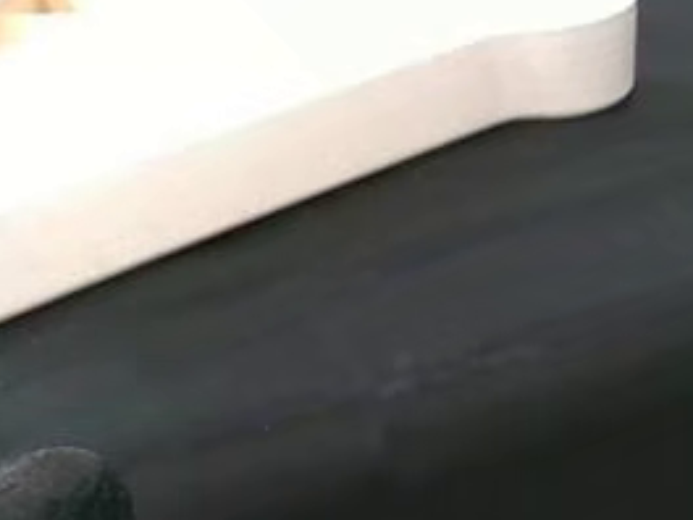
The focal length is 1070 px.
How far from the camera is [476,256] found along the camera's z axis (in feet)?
0.99

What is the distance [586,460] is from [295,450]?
0.07 meters

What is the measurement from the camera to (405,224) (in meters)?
0.32

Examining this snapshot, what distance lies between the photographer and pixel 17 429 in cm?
26.7

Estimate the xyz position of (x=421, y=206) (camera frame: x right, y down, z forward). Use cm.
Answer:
(2.3, -1.6, 33.0)

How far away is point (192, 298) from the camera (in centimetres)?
30.6

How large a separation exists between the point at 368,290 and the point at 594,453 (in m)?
0.08

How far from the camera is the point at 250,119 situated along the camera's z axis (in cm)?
32.5

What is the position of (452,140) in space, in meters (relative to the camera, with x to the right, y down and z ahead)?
(0.035, -0.039, 0.360)

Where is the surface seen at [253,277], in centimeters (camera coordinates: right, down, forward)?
(-2.7, 0.6, 31.1)

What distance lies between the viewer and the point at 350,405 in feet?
0.83

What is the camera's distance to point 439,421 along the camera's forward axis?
24.8 centimetres

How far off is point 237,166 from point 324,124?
3.1 cm

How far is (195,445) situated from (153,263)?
8.9cm

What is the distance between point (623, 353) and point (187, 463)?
10.8 cm

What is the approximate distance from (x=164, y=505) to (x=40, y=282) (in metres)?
0.10

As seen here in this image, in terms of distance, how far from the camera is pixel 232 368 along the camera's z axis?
275 millimetres

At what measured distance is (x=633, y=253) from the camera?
11.38 inches
